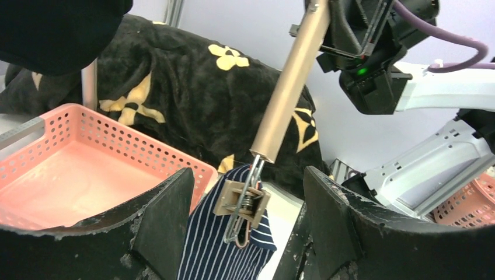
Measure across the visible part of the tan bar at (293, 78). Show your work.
Real size ≈ 1.5 cm
Edge pixels: (281, 74), (304, 83)
Size in pixels = √((304 - 281)² + (83 - 74)²) = 25 px
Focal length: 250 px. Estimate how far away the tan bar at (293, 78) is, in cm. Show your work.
Depth = focal length × real size / size in pixels = 250 × 1.5 / 25 = 15.0 cm
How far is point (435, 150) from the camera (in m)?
0.433
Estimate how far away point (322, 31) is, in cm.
16.4
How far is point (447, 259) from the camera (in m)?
0.043
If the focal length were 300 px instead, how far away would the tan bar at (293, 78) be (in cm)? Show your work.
Depth = focal length × real size / size in pixels = 300 × 1.5 / 25 = 18.0 cm
